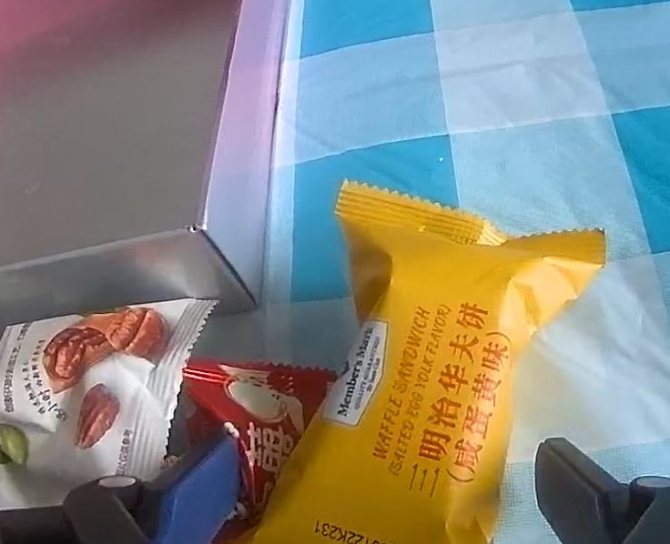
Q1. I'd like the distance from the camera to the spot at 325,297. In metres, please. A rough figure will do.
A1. around 0.21 metres

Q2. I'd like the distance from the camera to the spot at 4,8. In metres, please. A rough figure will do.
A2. around 0.32 metres

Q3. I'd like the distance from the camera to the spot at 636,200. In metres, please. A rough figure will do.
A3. around 0.19 metres

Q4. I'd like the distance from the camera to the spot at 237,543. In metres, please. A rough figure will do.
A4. around 0.15 metres

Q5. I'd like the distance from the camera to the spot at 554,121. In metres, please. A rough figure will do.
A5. around 0.22 metres

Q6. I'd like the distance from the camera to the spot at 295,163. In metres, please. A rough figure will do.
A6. around 0.24 metres

